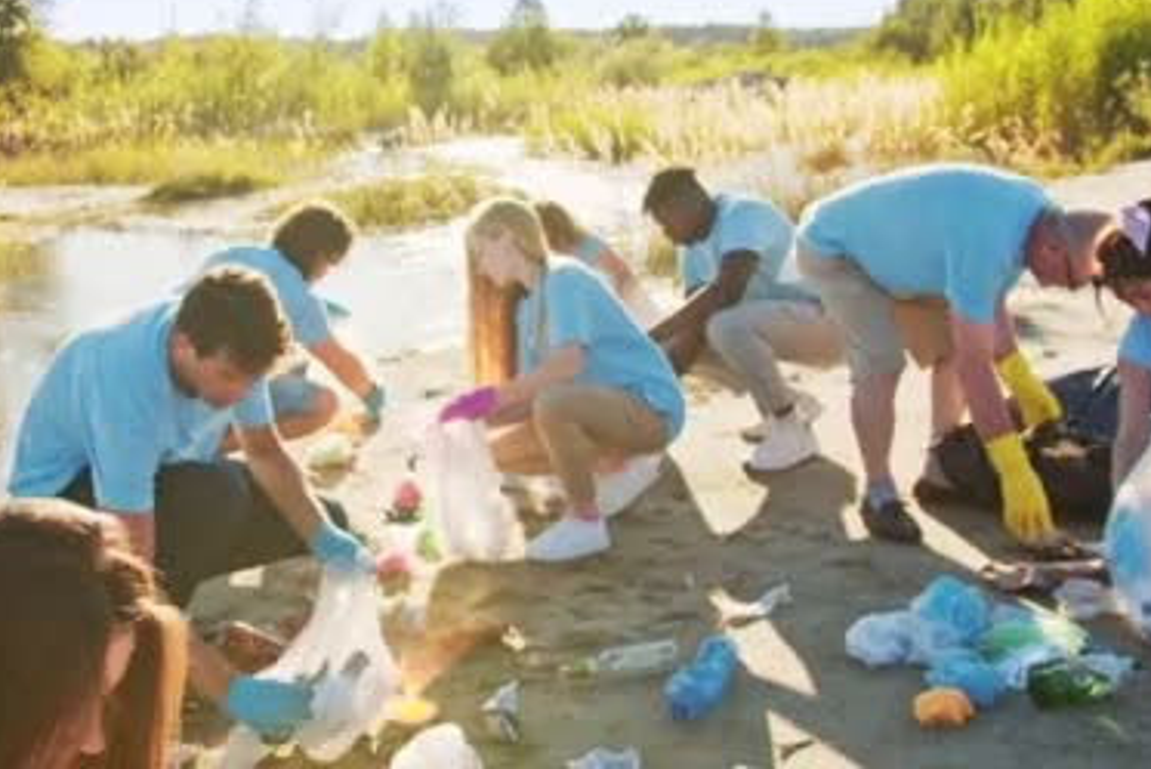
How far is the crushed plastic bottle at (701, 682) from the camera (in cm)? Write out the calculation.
Opposite edges: (734, 645), (670, 715)
Actual span ≈ 21.9 cm
Apparent span = sqrt((734 - 670)^2 + (715 - 645)^2) = 95 px
Focal length ≈ 1690 px
Depth = focal length * actual span / apparent span = 1690 * 21.9 / 95 = 389.6 cm
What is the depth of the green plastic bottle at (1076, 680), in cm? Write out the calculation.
Opposite edges: (1025, 688), (1112, 680)
Actual span ≈ 19.3 cm
Apparent span = sqrt((1112 - 1025)^2 + (688 - 680)^2) = 87 px
Depth = focal length * actual span / apparent span = 1690 * 19.3 / 87 = 374.9 cm
